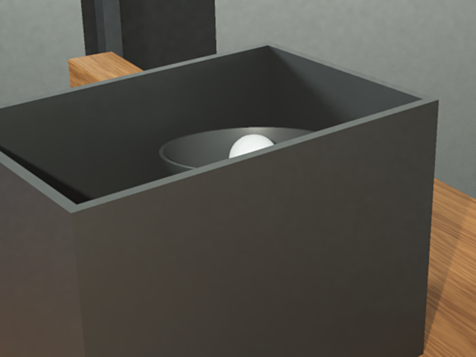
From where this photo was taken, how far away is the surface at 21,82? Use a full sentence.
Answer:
The picture puts the surface at 21,82 at a depth of 3.50 m.
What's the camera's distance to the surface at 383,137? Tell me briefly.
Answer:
The depth at the surface at 383,137 is 0.70 m.
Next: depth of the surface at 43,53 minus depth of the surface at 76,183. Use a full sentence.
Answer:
Along the optical axis, the surface at 43,53 is offset behind the surface at 76,183 by 3.03 m.
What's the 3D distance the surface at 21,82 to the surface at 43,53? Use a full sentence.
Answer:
The straight-line distance between the surface at 21,82 and the surface at 43,53 is 0.36 m.
